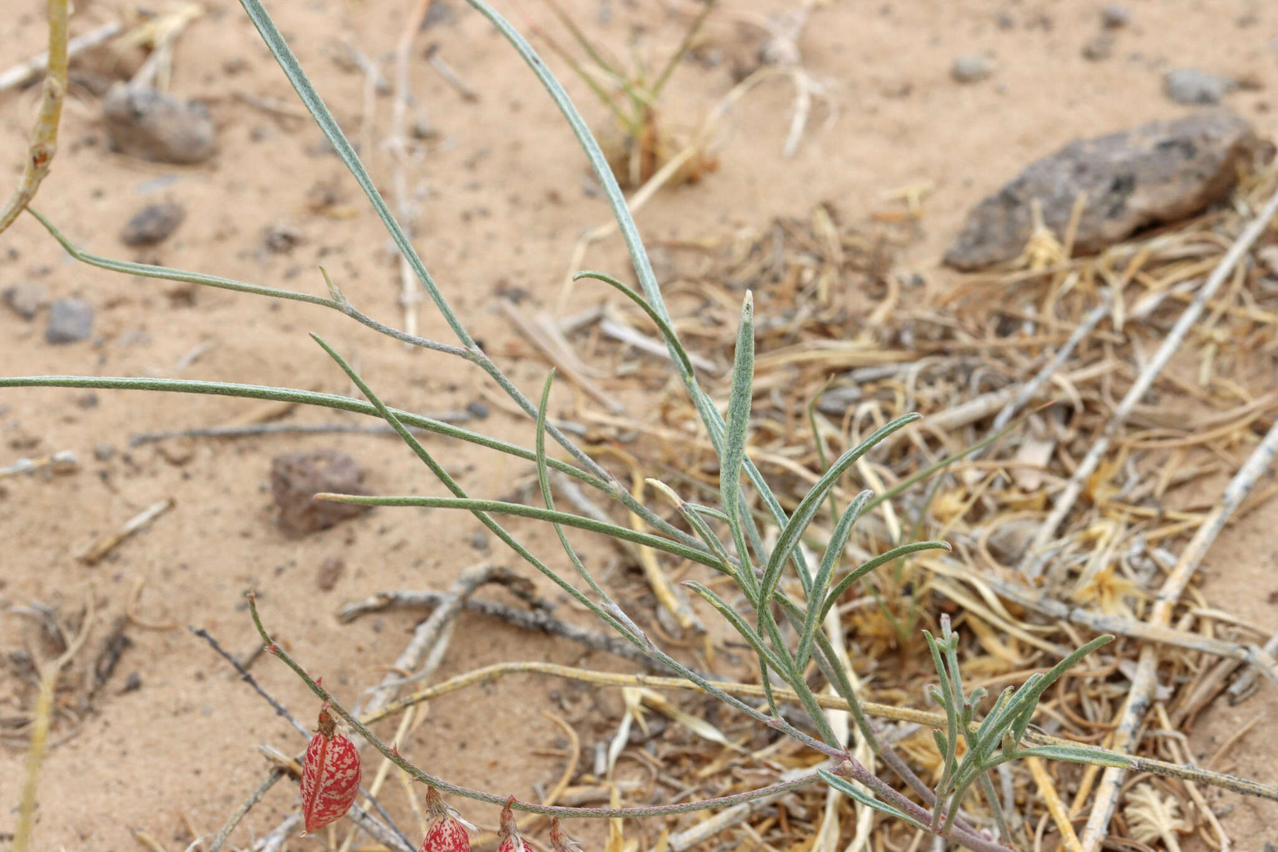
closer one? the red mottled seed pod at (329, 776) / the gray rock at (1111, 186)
The red mottled seed pod
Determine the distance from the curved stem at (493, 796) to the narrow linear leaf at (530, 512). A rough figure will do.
47 millimeters
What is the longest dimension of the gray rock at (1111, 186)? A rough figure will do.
96 millimeters
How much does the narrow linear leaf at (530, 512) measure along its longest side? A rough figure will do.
59 millimeters
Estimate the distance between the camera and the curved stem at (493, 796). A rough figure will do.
196 millimeters
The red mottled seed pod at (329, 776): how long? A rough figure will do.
19 millimeters
